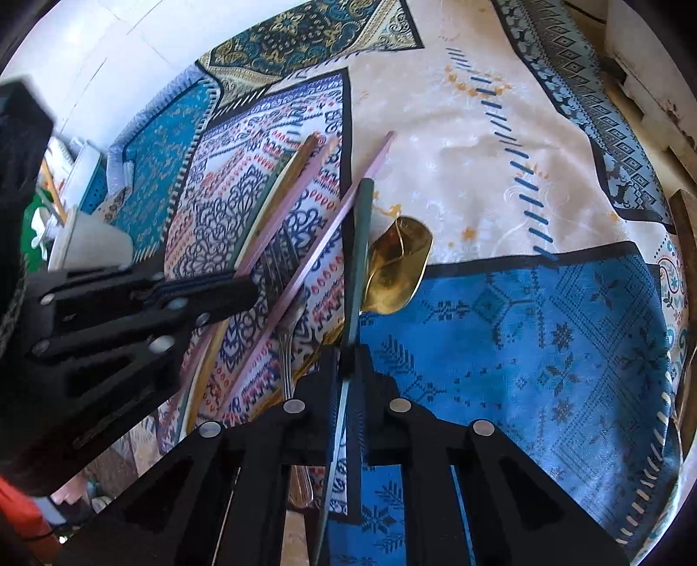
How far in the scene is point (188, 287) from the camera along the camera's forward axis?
4.27 inches

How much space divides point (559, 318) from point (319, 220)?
13.8cm

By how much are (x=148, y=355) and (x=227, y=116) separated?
10.57 inches

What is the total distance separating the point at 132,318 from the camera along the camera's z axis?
7.3 cm

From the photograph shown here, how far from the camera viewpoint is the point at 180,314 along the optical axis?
89mm

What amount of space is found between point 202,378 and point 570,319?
0.216 metres

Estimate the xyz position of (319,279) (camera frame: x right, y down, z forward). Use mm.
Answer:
(-11, -5, 142)

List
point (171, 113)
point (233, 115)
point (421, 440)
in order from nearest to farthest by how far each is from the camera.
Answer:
point (421, 440) → point (233, 115) → point (171, 113)

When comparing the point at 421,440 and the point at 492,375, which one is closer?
the point at 421,440

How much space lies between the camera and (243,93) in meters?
0.230

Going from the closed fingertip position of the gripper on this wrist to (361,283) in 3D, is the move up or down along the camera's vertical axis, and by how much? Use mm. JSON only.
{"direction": "up", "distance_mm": 39}

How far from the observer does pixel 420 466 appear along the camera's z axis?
53mm

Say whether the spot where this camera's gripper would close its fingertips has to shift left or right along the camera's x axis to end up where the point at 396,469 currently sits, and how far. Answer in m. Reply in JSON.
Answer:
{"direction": "right", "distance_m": 0.026}

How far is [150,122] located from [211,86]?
12.5 cm

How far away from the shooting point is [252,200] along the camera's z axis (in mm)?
175

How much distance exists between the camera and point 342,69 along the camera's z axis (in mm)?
180

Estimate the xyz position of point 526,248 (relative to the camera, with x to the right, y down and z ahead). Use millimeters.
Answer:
(91, -19, 108)

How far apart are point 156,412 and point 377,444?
0.200 meters

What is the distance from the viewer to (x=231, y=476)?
0.062m

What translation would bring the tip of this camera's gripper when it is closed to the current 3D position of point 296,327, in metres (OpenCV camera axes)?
(-0.025, -0.016, 0.012)

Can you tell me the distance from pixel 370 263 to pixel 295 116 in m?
0.146

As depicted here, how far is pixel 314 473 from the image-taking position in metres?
0.118

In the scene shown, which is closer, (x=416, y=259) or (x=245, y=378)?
(x=416, y=259)

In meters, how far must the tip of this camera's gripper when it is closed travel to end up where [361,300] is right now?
0.032

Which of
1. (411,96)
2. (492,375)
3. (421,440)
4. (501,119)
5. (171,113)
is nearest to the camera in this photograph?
(421,440)

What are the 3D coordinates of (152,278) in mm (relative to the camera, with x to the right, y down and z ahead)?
(-94, -4, 111)

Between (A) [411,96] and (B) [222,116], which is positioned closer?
(A) [411,96]
